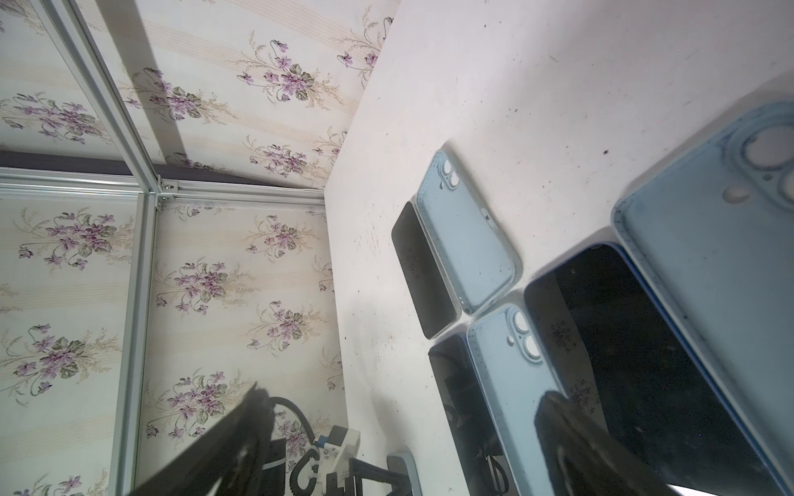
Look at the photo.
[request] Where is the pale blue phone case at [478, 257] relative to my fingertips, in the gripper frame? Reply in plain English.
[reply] Measured from the fingertips in the gripper's own frame, the pale blue phone case at [478, 257] lies 7.2 centimeters right, 3.6 centimeters down and 16.1 centimeters forward.
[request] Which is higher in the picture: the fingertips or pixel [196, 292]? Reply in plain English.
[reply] Pixel [196, 292] is higher in the picture.
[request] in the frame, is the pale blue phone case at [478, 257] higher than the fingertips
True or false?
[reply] True.
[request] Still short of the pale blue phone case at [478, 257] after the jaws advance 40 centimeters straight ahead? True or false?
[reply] false
